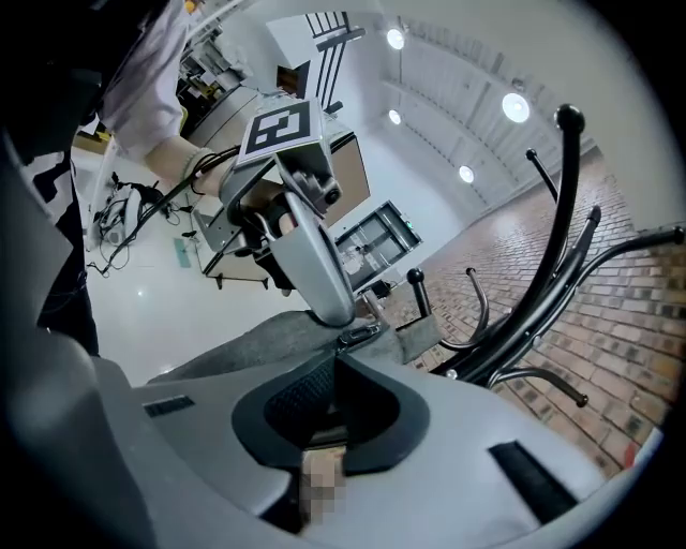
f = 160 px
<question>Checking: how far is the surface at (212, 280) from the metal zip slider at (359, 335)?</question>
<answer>5.9 ft</answer>
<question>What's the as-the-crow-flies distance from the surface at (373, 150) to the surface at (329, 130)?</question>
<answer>17.5 ft</answer>
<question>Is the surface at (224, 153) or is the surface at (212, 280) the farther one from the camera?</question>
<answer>The surface at (212, 280)</answer>
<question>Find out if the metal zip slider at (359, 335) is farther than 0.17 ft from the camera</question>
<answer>Yes</answer>
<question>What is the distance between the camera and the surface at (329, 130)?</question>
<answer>3.2 ft</answer>
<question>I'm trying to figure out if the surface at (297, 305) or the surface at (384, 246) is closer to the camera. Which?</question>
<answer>The surface at (297, 305)</answer>
